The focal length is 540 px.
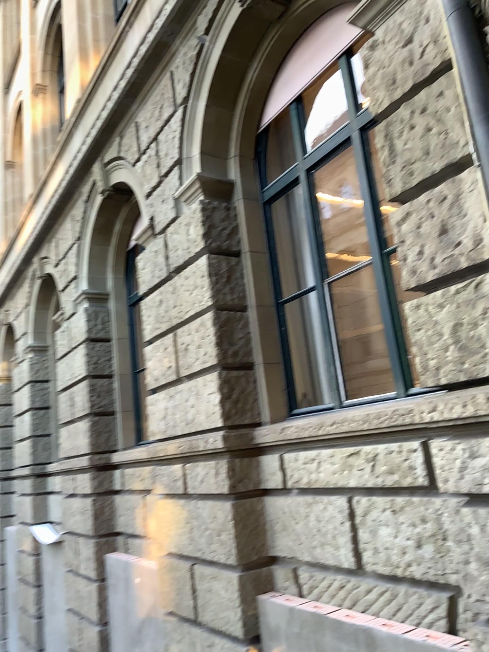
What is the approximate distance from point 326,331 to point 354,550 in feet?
5.17

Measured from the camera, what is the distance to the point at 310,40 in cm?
471

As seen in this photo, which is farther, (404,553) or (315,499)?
(315,499)

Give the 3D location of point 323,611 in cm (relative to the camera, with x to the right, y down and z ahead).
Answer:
(50, 182, 337)

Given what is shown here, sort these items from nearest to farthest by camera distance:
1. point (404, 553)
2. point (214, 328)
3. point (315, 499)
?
point (404, 553), point (315, 499), point (214, 328)

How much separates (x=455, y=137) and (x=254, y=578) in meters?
3.29

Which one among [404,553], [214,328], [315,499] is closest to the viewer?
[404,553]

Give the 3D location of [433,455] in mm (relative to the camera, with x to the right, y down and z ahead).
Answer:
(970, 700, 2766)

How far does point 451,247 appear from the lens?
8.29ft

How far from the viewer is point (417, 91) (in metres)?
2.75

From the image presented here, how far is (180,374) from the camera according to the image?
4.77 m

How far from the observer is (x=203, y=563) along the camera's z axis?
4422mm

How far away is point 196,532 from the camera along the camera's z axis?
14.8 ft

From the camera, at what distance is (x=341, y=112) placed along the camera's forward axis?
13.6 ft

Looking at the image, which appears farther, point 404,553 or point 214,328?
point 214,328

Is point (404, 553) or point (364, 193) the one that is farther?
point (364, 193)

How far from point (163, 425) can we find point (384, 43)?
138 inches

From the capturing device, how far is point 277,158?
4996mm

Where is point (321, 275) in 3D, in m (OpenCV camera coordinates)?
(0.61, -0.35, 4.28)

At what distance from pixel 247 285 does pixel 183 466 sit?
1662 mm

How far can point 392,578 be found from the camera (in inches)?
124

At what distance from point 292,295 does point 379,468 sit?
1.79 metres

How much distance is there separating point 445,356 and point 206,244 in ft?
8.62
